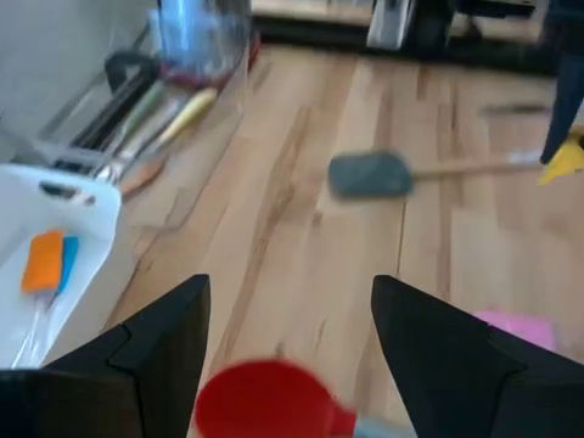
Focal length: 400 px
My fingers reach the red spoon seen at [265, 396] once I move 0.4 cm to the left, 13.5 cm down and 10.2 cm forward.
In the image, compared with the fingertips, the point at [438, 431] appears lower.
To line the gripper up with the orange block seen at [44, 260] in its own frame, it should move 19.7 cm to the left and 9.4 cm down.
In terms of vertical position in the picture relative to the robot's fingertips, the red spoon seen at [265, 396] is further down.
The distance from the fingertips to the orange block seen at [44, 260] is 30.7 cm.
